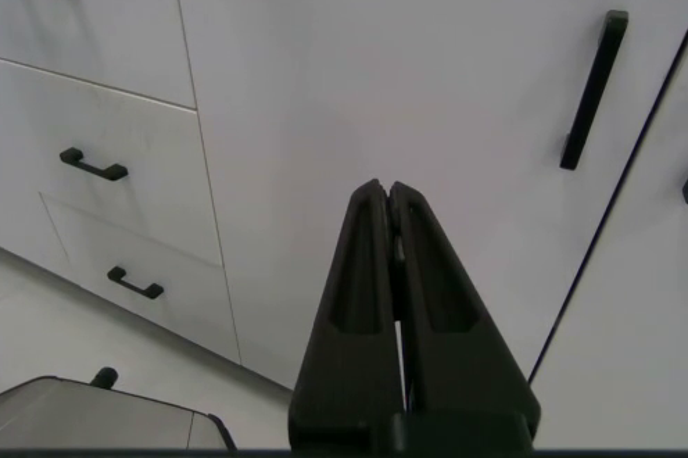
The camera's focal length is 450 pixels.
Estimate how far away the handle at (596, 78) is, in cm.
26.2
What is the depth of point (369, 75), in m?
0.36
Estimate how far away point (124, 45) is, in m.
0.45
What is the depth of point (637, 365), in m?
0.38
